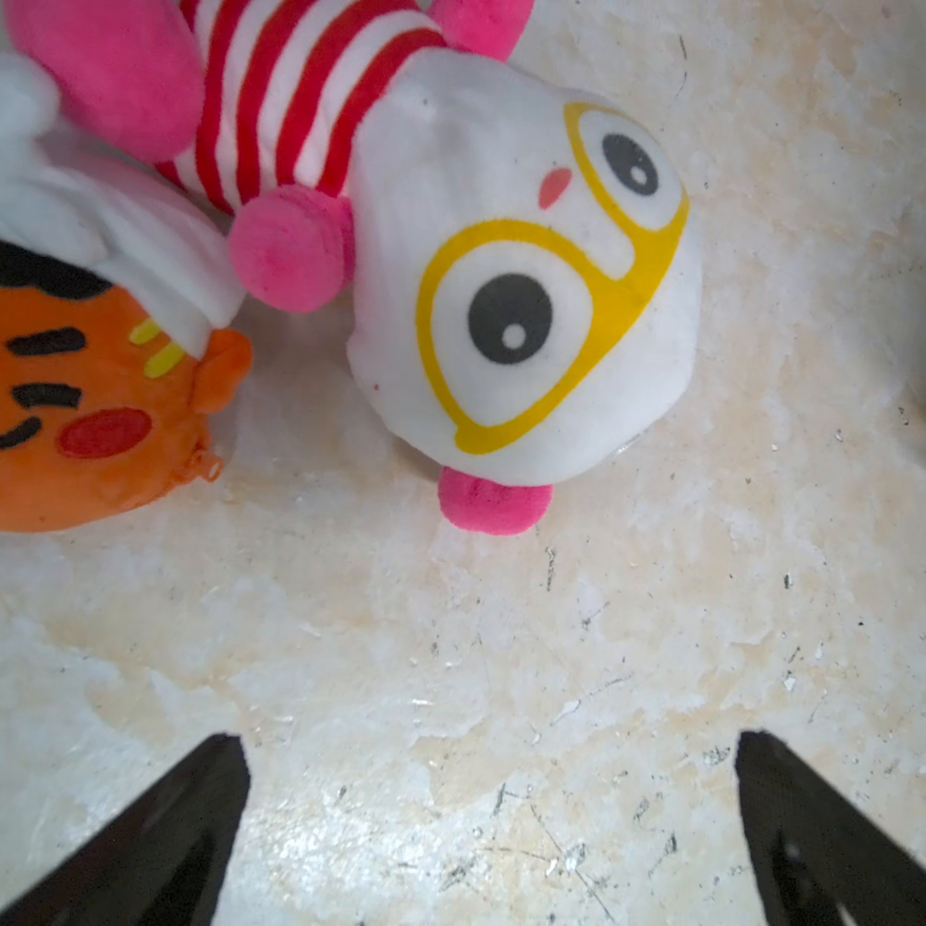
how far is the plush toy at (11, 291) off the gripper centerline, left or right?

left 10.5 centimetres

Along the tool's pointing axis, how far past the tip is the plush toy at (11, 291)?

approx. 5.4 centimetres

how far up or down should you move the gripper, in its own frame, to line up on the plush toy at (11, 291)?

up 6.9 centimetres

